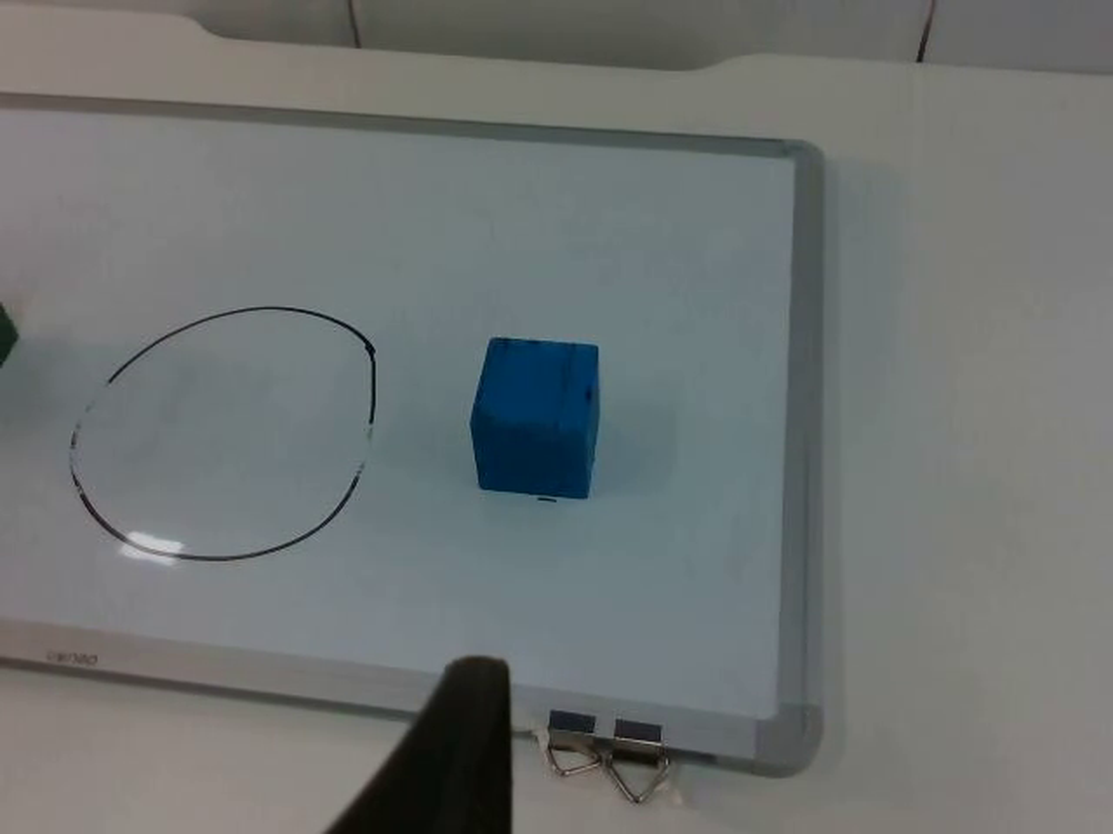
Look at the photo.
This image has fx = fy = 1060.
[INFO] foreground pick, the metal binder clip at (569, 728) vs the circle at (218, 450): metal binder clip
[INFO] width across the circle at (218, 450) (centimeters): 14.1
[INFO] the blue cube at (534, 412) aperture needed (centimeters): 5.4
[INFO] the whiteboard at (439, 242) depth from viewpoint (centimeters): 59.1
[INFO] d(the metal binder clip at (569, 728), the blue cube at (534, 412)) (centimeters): 12.7
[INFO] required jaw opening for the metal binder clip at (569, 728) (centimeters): 1.8
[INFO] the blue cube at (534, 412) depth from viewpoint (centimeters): 43.7
